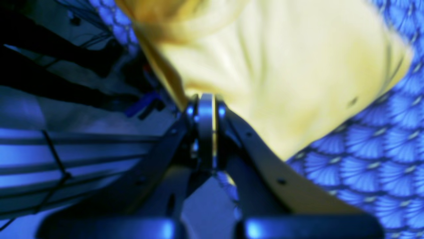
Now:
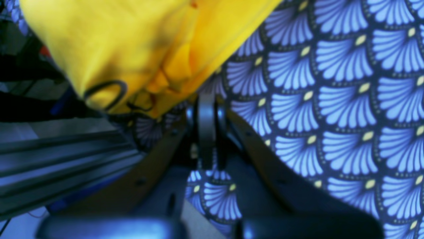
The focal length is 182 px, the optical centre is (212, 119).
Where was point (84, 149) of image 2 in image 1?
[136, 150]
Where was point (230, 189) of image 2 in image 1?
hidden
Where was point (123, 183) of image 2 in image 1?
on the gripper
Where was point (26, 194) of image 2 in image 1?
[94, 182]
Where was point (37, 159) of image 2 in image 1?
[106, 153]
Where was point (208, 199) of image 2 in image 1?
hidden
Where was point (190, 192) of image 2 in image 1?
hidden
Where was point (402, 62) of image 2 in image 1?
out of view
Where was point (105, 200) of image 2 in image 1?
on the gripper
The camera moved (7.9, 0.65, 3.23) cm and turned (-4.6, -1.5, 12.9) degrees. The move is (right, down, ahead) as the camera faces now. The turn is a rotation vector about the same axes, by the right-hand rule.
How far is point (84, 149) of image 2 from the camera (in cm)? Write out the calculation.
In image 1: (136, 150)
Lens distortion: small
Without the rotation = (136, 150) rotated by (4.6, 1.5, -12.9) degrees = (149, 150)
Disparity in x = 149 - 84 = 65 px
Pixels from centre = 149 - 212 = -63 px
Depth = (focal length × move right - pixels from centre × move ahead) / disparity = (182 × 7.9 - (-63) × 3.23) / 65 = (1437.8 - (-203.49)) / 65 = 1641.29 / 65 = 25.3 cm
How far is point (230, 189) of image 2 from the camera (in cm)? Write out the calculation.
In image 1: hidden, so can't triangulate
Depth by eye ≈ 12.8 cm
